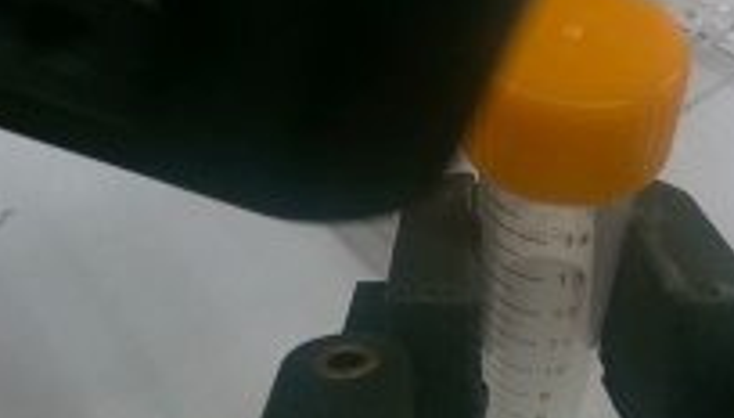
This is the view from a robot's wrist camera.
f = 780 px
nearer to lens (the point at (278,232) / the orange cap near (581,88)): orange cap near (581,88)
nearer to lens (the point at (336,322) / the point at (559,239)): point at (559,239)
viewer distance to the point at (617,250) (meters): 0.08
